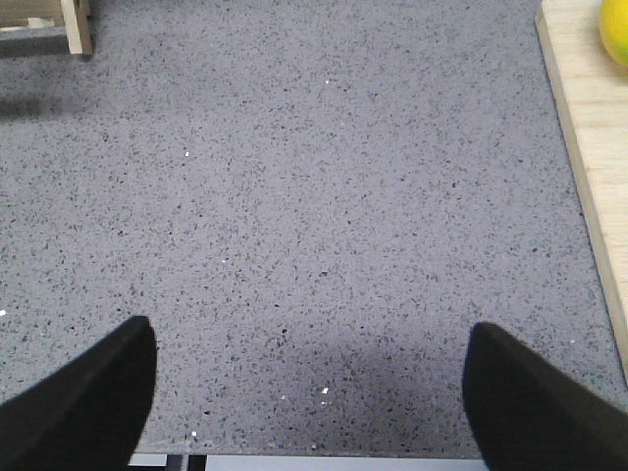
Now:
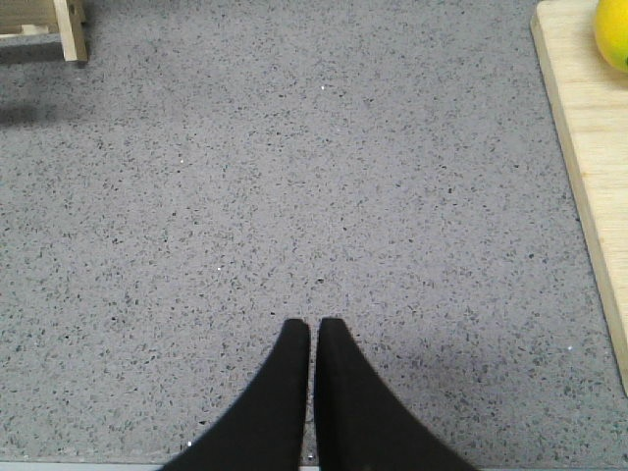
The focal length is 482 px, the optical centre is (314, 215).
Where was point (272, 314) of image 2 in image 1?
[276, 306]
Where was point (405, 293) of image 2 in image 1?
[409, 286]
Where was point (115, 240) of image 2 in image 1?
[120, 233]
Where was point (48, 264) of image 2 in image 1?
[54, 256]
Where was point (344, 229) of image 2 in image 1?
[348, 222]
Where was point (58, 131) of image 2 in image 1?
[63, 124]
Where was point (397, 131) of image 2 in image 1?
[402, 126]
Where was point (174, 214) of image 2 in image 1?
[179, 207]
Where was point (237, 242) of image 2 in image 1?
[242, 235]
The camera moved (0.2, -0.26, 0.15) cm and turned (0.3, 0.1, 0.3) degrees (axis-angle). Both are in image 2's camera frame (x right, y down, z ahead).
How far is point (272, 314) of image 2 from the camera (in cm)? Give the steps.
Same point in image 1: (276, 306)
Lens distortion: small
Corrected for the turn = (276, 306) rotated by (-0.3, -0.1, -0.3) degrees = (276, 309)
Disparity in y = 309 - 314 = -5 px, too small to triangulate
Estimated depth ≈ 28.7 cm
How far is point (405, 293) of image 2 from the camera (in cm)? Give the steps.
Same point in image 1: (409, 286)
Lens distortion: small
Corrected for the turn = (409, 286) rotated by (-0.3, -0.1, -0.3) degrees = (409, 288)
Disparity in y = 288 - 293 = -5 px, too small to triangulate
Estimated depth ≈ 28.5 cm
